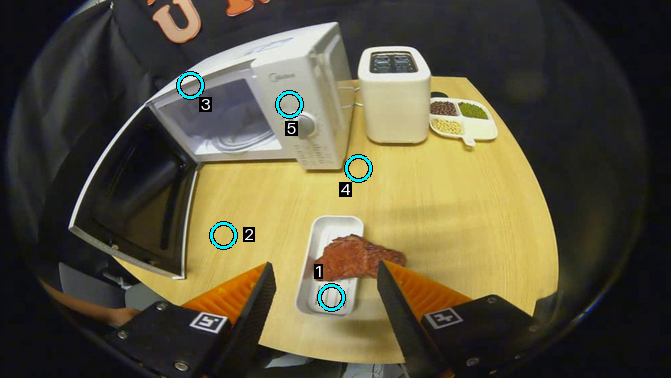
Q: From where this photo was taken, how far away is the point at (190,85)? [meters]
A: around 0.259 meters
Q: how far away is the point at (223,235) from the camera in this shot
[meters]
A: around 0.348 meters
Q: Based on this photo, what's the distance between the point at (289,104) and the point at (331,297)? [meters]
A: around 0.296 meters
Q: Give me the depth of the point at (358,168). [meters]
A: around 0.378 meters
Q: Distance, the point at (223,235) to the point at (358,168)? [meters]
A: around 0.276 meters
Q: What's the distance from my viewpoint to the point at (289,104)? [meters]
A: around 0.267 meters
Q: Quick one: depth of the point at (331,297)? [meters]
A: around 0.255 meters
